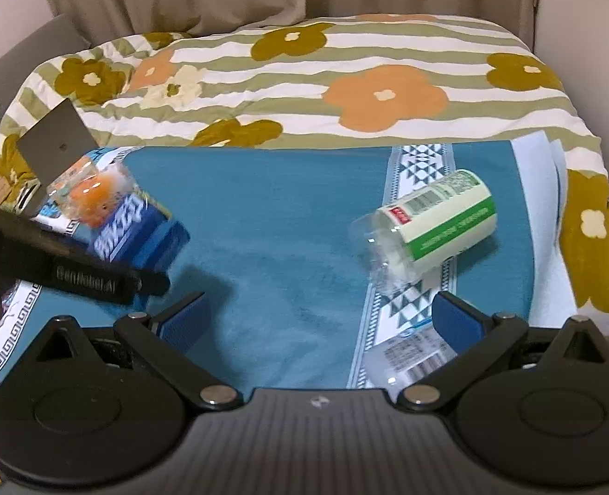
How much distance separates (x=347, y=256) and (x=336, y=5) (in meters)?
1.270

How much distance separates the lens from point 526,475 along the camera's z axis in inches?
1.34

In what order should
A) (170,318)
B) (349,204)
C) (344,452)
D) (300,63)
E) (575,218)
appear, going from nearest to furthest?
1. (344,452)
2. (170,318)
3. (349,204)
4. (575,218)
5. (300,63)

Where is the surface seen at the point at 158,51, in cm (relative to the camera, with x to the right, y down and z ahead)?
(-65.9, -84.3, 124.7)

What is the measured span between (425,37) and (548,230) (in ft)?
2.910

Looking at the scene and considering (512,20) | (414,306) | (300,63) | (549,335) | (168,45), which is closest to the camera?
(549,335)

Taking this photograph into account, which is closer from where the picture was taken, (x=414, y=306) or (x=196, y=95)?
(x=414, y=306)

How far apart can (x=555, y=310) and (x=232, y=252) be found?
0.277m

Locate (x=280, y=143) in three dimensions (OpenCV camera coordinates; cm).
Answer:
(-5.2, -21.7, 70.4)

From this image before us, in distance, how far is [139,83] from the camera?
110.0 cm

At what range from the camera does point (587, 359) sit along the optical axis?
0.064 meters

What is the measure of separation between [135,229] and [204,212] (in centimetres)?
14.6

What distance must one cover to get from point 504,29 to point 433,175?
3.421 feet

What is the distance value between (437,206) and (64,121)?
1000 mm

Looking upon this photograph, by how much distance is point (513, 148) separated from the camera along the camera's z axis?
12.93 inches

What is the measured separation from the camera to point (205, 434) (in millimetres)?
49

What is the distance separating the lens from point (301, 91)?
801 mm

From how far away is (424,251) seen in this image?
231 mm

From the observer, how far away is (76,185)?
15.03 inches

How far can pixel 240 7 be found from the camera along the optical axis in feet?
3.813

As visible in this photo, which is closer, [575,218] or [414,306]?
[414,306]

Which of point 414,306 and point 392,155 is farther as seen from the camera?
point 392,155

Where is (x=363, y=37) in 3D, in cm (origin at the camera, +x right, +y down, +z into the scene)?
(17.4, -62.4, 88.6)
